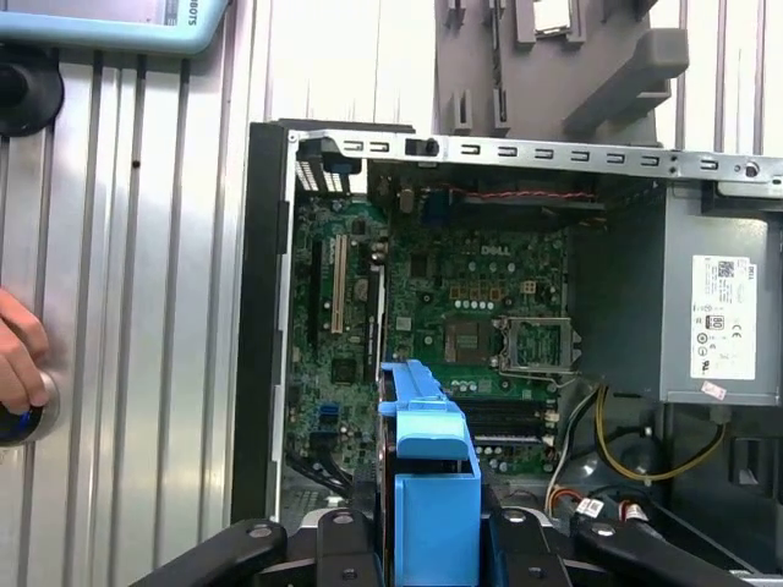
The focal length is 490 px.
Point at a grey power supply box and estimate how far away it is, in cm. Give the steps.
Location: (722, 307)
Endpoints: (674, 401), (677, 186)
Size in the image = √((677 − 674)² + (401 − 186)²) = 215 px
True size ≈ 13.6 cm
Depth = focal length × true size ÷ size in the image = 490 × 13.6 ÷ 215 = 31.0 cm
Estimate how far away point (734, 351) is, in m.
0.304
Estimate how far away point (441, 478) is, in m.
0.117
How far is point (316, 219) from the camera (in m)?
0.435
